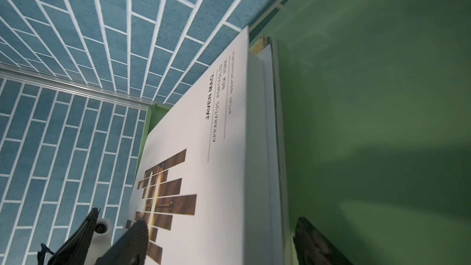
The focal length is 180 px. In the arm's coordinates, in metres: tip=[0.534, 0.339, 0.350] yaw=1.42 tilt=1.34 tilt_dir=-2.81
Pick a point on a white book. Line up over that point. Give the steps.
White book: pixel (205, 198)
Spot straight below the gripper: (291, 231)
Error right in the picture ≈ -0.017 m
Error up in the picture ≈ 0.017 m
Picture right, in the arm's axes = (cos(yaw), sin(yaw)) = (cos(1.42), sin(1.42)) = (0.150, 0.989)
Picture up, in the arm's axes = (-sin(yaw), cos(yaw)) = (-0.989, 0.150)
Move = error right × picture right + error up × picture up = -0.017 × (0.150, 0.989) + 0.017 × (-0.989, 0.150) = (-0.019, -0.014) m
Target = tip + move = (0.534, 0.339) + (-0.019, -0.014) = (0.515, 0.325) m
Length of the move = √((-0.019)² + (-0.014)²) = 0.024 m
Lined up before the move (within 0.02 m)? 0.024 ≥ 0.02, so no
